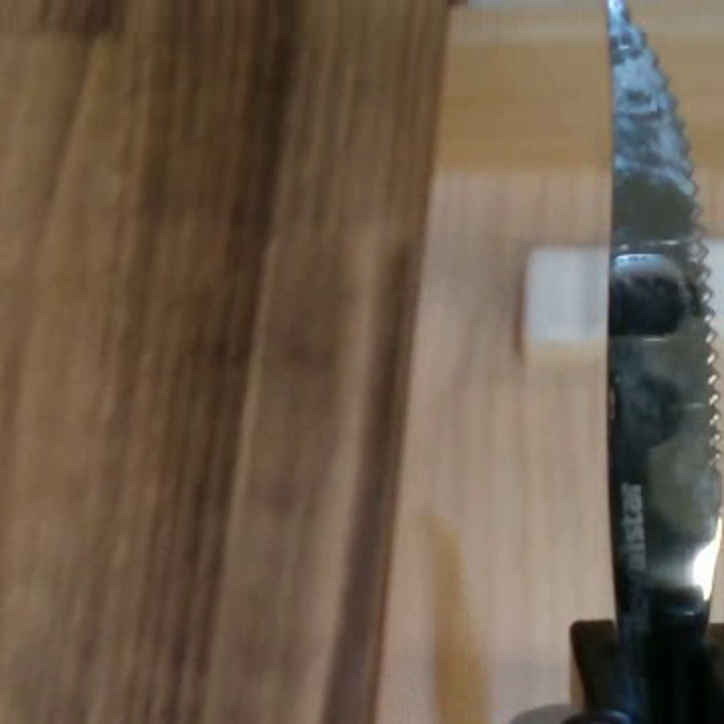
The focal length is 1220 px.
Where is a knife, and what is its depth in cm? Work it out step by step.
Position in the image: (662, 378)
Endpoints: (607, 388), (714, 384)
Span in the image = sqrt((714 - 607)**2 + (388 - 384)**2) = 107 px
True span ~ 1.5 cm
Distance from the camera = focal length * true span / span in the image = 1220 * 1.5 / 107 = 17.1 cm
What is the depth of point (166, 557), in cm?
37.6
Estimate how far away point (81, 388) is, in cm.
39.7
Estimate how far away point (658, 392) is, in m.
0.170
